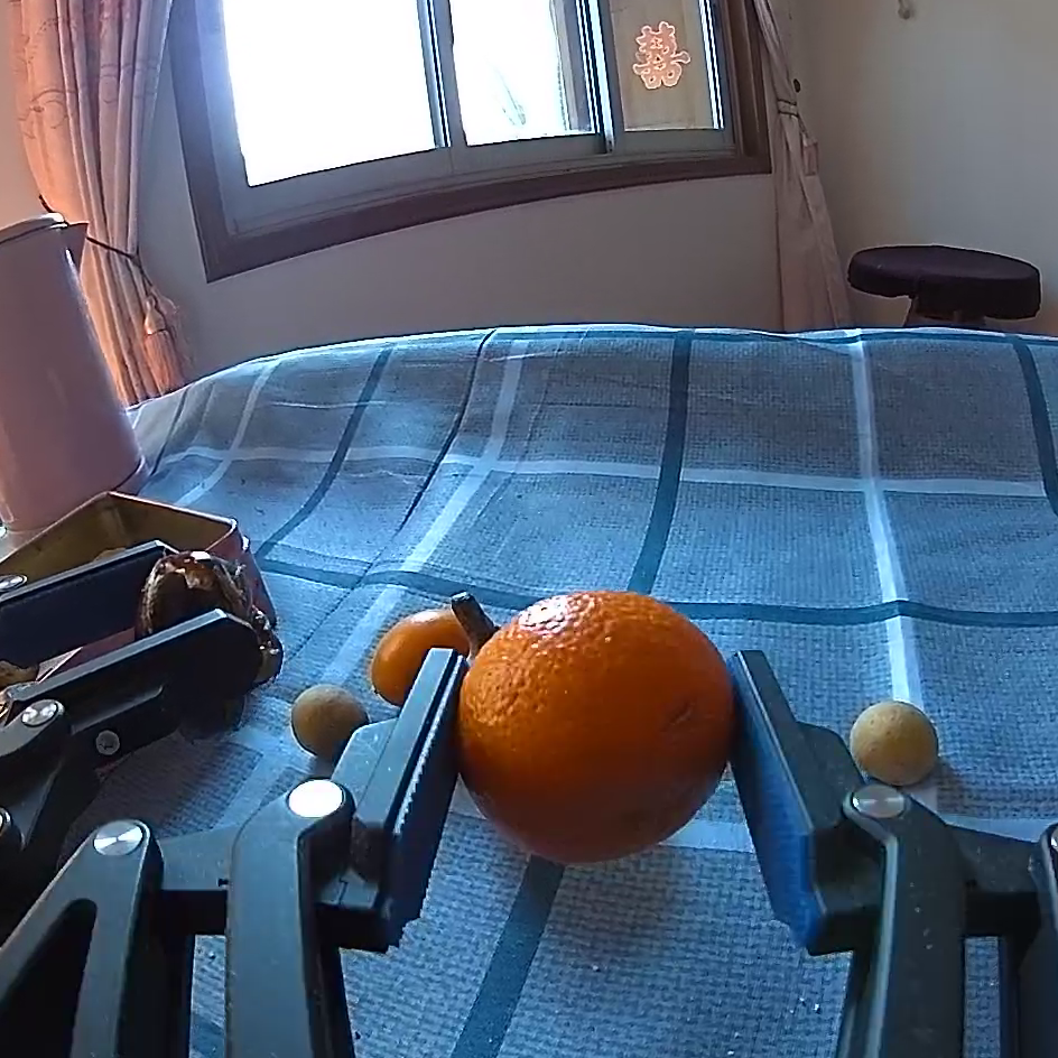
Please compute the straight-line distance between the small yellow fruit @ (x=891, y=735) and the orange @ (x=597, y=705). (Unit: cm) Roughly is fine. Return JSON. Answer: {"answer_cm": 12}
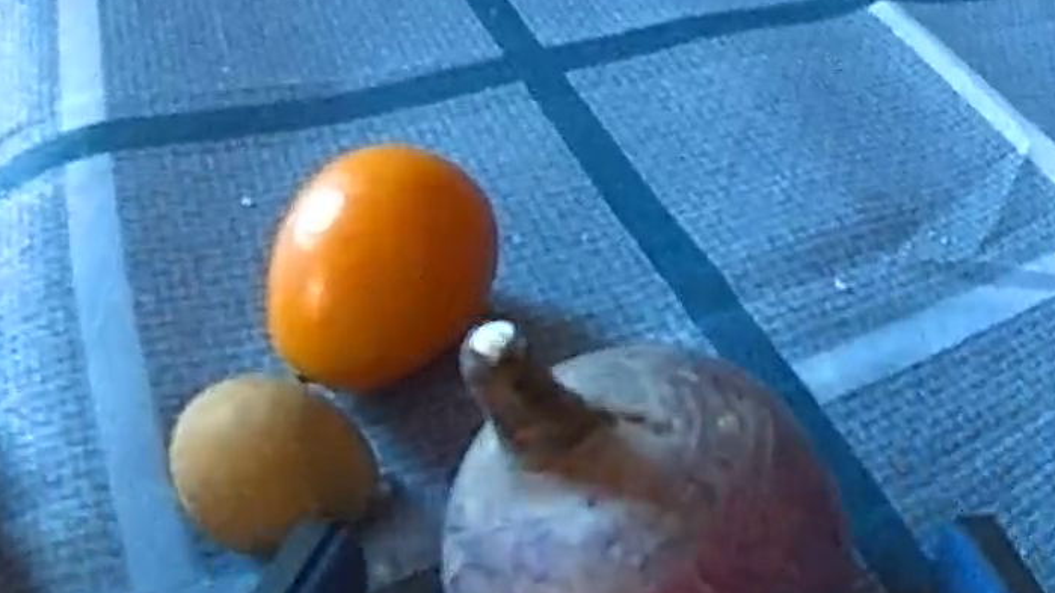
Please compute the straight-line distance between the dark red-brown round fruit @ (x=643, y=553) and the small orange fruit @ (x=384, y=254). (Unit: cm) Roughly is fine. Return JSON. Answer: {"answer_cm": 6}
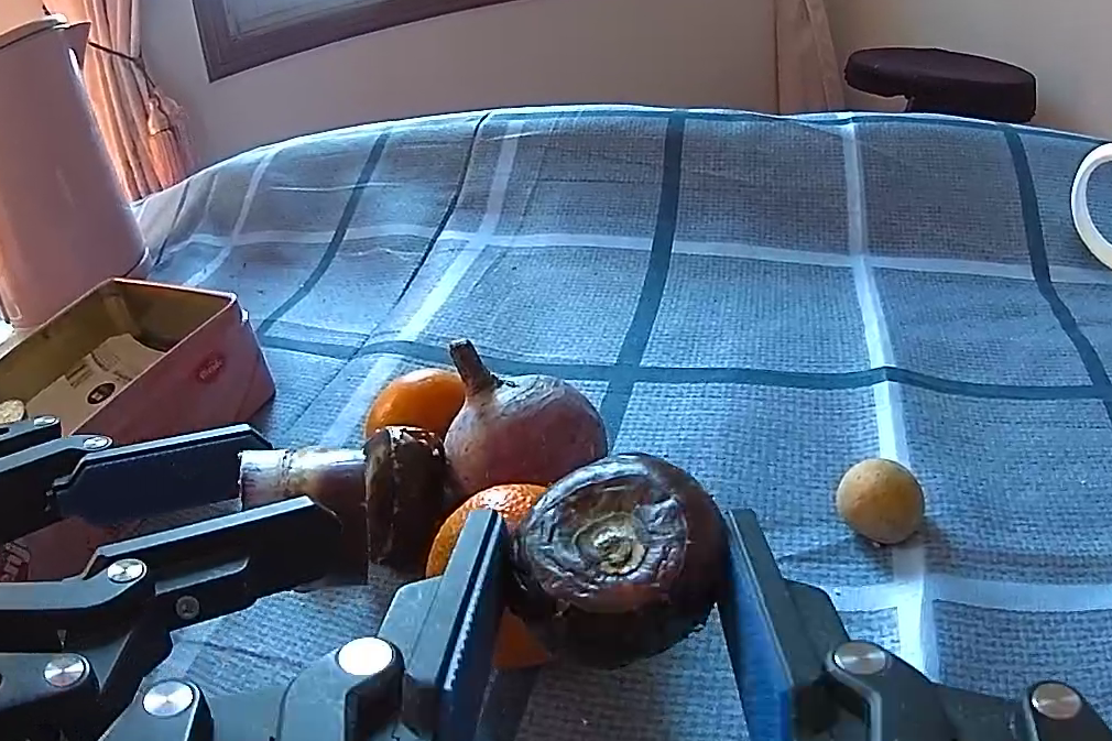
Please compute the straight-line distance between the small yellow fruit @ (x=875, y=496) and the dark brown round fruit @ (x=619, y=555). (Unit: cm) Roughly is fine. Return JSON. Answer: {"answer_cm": 11}
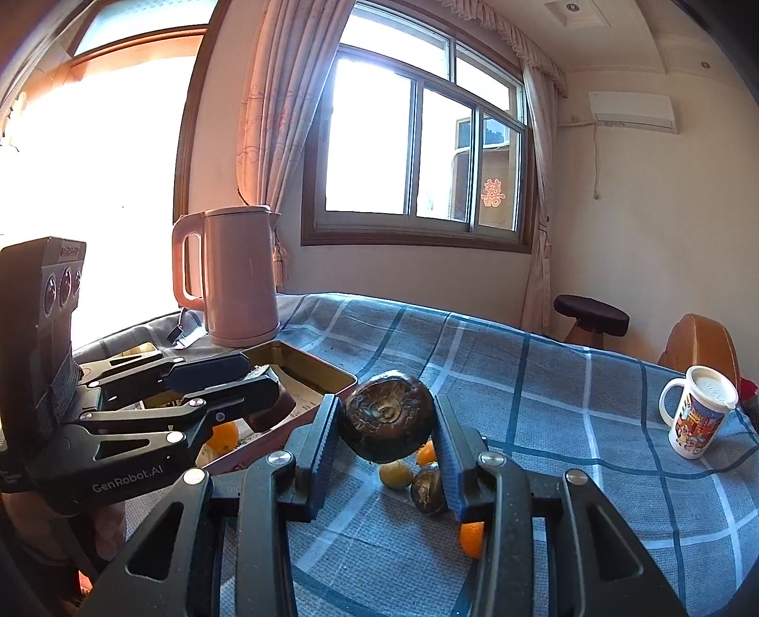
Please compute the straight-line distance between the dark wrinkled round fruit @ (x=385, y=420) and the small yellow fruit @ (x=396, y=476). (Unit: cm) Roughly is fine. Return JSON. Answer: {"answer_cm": 13}
